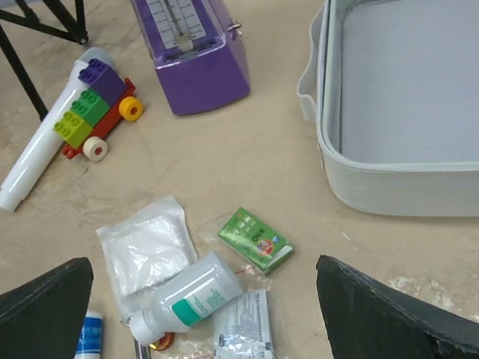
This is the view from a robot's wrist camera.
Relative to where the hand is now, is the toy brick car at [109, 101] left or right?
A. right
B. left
B
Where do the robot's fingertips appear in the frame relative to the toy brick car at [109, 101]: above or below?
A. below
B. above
A
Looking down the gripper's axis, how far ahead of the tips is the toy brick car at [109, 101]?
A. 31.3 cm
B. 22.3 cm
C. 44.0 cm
A
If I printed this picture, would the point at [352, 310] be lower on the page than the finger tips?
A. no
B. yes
B
